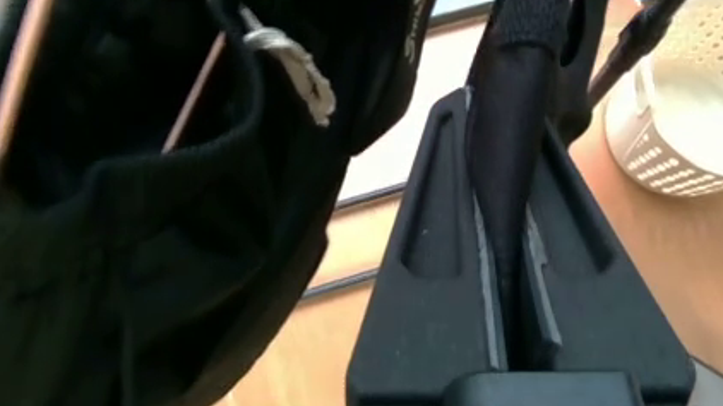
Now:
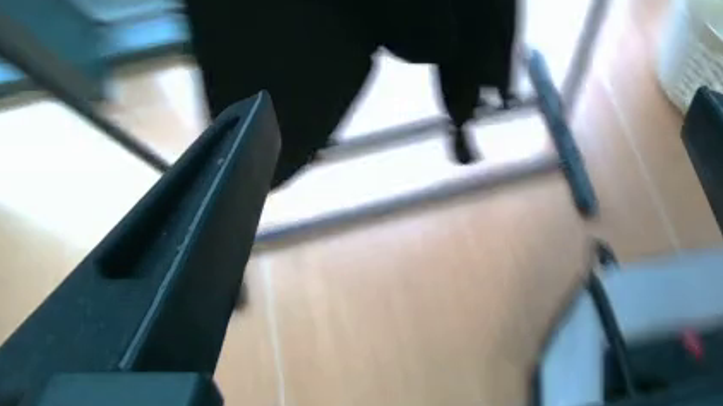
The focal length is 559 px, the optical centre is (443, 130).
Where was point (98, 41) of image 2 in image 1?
out of view
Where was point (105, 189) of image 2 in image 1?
hidden
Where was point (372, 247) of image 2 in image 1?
[324, 324]
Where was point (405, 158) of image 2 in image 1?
[353, 228]
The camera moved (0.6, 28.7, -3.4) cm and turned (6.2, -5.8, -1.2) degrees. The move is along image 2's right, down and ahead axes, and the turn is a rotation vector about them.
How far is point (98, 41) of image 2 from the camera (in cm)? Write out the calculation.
In image 1: out of view, so can't triangulate
Estimated depth: about 131.8 cm
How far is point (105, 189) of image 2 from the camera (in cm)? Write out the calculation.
In image 1: hidden, so can't triangulate
Estimated depth: about 128.9 cm
